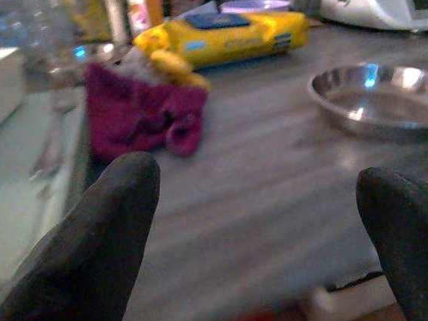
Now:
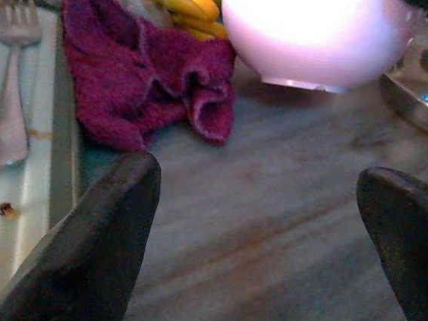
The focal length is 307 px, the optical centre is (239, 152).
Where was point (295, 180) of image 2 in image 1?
[238, 172]
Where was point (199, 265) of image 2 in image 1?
[158, 224]
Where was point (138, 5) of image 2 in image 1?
[142, 73]
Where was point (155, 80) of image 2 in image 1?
[143, 118]
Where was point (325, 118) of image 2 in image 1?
[275, 130]
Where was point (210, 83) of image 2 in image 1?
[178, 115]
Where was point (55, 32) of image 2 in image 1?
[86, 99]
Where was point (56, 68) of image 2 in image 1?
[82, 120]
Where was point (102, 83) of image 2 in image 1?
[106, 124]
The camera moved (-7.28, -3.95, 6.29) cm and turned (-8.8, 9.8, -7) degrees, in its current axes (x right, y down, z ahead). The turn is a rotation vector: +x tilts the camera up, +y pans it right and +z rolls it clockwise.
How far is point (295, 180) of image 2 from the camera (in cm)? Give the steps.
Same point in image 1: (238, 172)
Lens distortion: small
Without the rotation = (238, 172) rotated by (8.8, -9.8, 7) degrees = (185, 121)
Disparity in x = 185 - 295 = -110 px
Pixels from centre = 185 - 239 = -54 px
Depth = (focal length * move right - pixels from centre * move ahead) / disparity = (307 * (-7.28) - (-54) * 6.29) / (-110) = (-2234.96 - (-339.66)) / (-110) = -1895.3 / (-110) = 17.2 cm
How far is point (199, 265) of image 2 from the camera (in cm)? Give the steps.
Same point in image 1: (158, 224)
Lens distortion: small
Without the rotation = (158, 224) rotated by (8.8, -9.8, 7) degrees = (95, 165)
Disparity in x = 95 - 199 = -104 px
Pixels from centre = 95 - 239 = -144 px
Depth = (focal length * move right - pixels from centre * move ahead) / disparity = (307 * (-7.28) - (-144) * 6.29) / (-104) = (-2234.96 - (-905.76)) / (-104) = -1329.2 / (-104) = 12.8 cm
